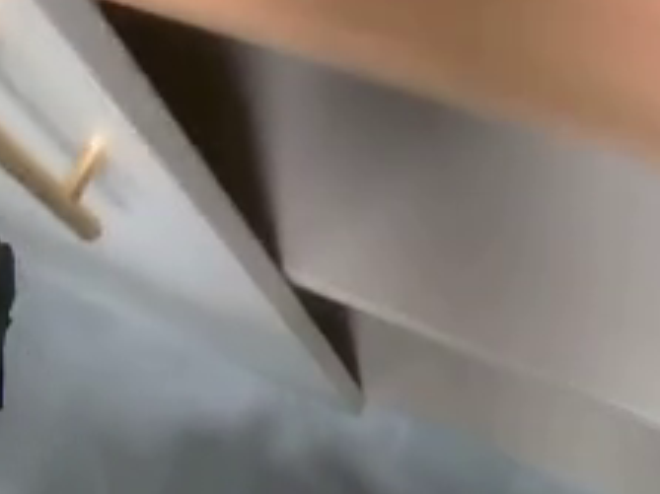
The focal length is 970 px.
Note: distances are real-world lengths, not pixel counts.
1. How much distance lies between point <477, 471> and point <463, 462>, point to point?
Approx. 0.017 m
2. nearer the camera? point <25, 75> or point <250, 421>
Point <25, 75>
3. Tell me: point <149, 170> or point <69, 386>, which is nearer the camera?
Point <149, 170>
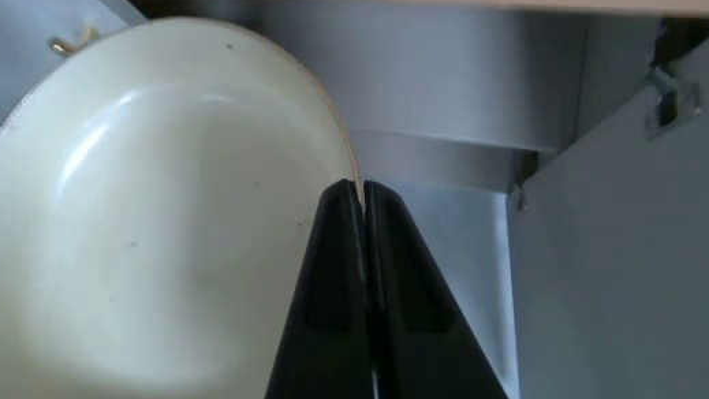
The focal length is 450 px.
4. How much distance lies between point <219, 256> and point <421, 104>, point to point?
Approx. 0.412 m
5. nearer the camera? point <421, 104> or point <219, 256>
Point <219, 256>
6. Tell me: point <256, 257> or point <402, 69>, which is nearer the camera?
Point <256, 257>
